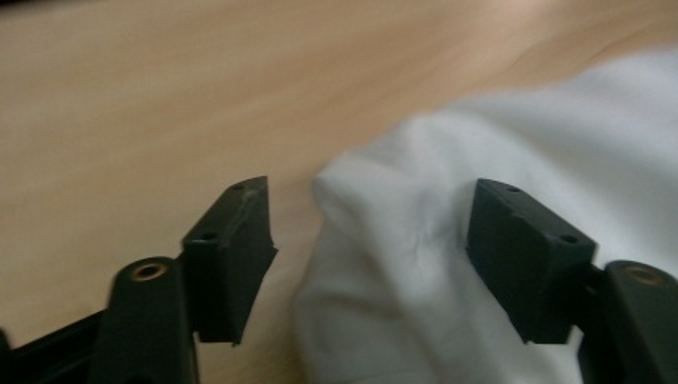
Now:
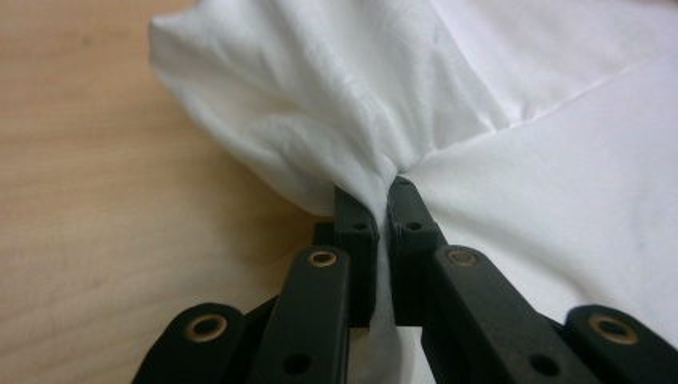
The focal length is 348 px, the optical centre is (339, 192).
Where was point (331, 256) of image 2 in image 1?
on the gripper
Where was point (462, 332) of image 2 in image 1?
on the gripper
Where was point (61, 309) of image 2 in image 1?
out of view
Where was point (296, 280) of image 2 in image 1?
on the gripper
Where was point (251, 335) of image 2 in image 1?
on the gripper
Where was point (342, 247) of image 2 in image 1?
on the gripper
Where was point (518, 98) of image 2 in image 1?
out of view
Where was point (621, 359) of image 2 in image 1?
on the gripper
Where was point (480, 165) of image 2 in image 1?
out of view
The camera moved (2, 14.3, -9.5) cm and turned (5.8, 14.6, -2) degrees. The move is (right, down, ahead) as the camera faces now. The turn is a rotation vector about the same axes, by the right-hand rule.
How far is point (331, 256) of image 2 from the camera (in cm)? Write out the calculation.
In image 1: it moves with the camera, so can't triangulate
Depth ≈ 7.6 cm
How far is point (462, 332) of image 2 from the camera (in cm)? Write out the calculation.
In image 1: it moves with the camera, so can't triangulate
Depth ≈ 6.0 cm
